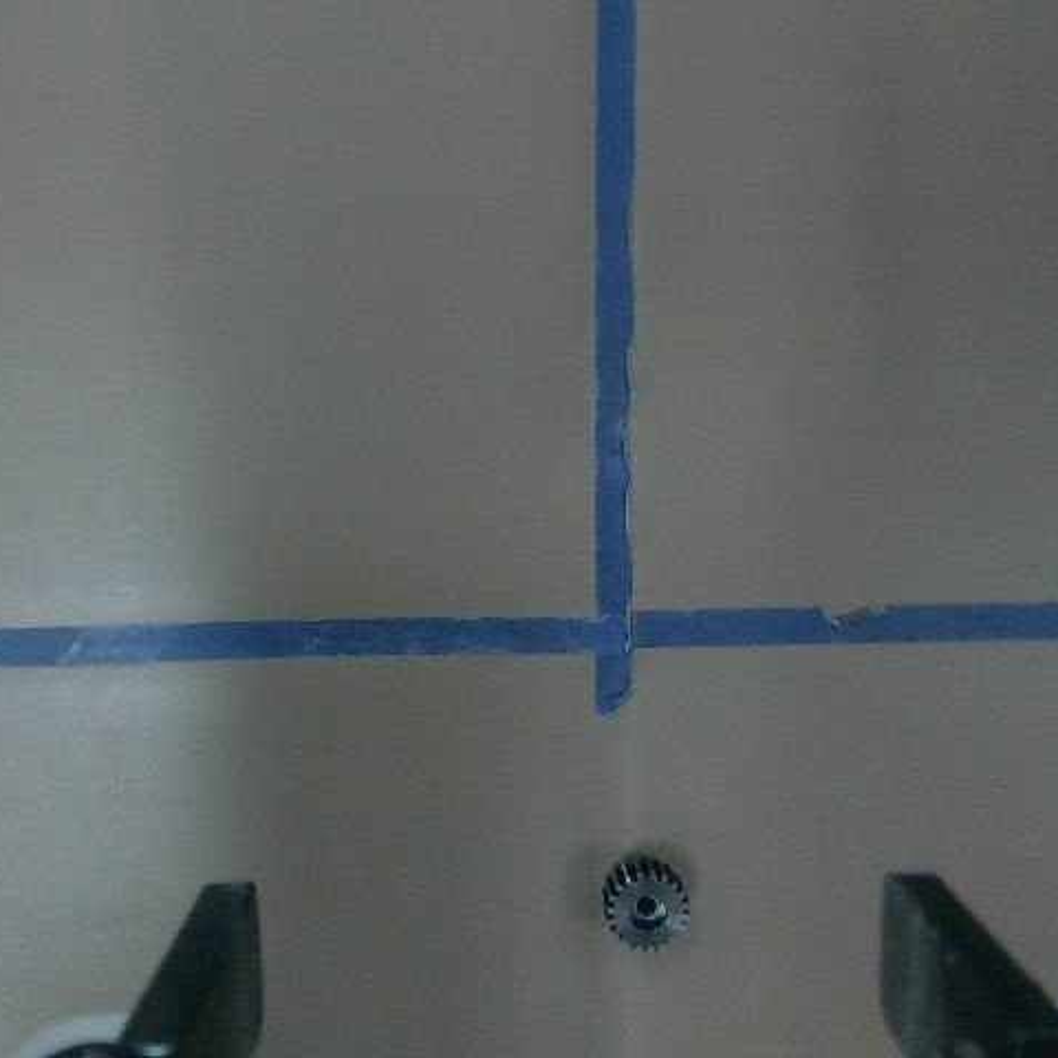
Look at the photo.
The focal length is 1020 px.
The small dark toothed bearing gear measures 2.2 cm across.
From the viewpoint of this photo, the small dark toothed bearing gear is 26.0 cm away.
